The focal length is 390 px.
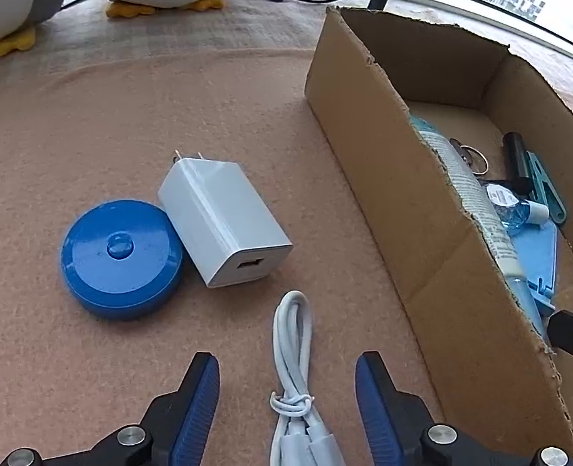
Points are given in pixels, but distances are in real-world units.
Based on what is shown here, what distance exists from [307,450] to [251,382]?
1.28 inches

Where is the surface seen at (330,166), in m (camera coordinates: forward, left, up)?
(0.200, -0.023, 0.035)

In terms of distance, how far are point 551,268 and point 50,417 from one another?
0.817 ft

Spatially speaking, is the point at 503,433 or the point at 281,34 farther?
the point at 281,34

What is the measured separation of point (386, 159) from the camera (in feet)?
0.505

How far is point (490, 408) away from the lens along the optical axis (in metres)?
0.107

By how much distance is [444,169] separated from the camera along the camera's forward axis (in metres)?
0.121

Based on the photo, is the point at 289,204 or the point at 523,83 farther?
the point at 523,83

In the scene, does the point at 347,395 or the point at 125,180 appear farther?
the point at 125,180

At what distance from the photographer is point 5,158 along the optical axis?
16.1 cm

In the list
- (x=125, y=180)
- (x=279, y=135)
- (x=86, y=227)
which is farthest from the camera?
(x=279, y=135)

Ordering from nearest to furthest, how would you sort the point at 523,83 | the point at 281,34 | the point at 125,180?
the point at 125,180, the point at 523,83, the point at 281,34

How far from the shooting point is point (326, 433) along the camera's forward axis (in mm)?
113

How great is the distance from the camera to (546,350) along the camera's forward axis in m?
0.086

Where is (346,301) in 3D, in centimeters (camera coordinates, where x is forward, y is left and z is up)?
(15.6, -2.5, -2.8)

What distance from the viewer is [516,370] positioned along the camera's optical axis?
96mm

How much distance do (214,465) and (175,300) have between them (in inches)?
2.47

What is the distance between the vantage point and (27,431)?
0.099 m

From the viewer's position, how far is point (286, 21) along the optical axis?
11.86 inches

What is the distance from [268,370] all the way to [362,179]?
0.097m

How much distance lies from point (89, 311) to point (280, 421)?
0.260 ft

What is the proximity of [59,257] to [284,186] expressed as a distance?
0.353ft

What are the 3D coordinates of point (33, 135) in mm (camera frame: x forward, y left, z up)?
(173, 137, 56)
